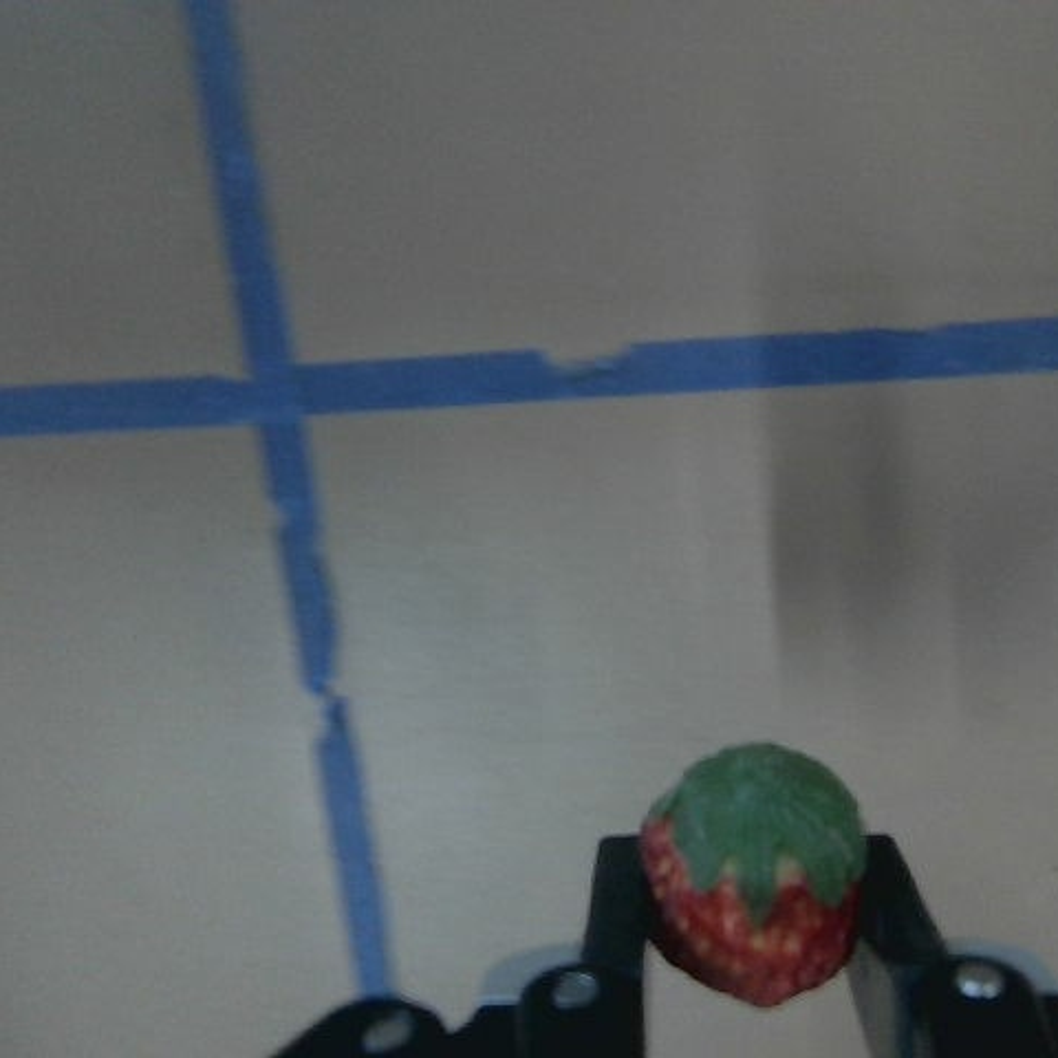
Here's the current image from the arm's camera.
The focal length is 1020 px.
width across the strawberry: 1.1 inches
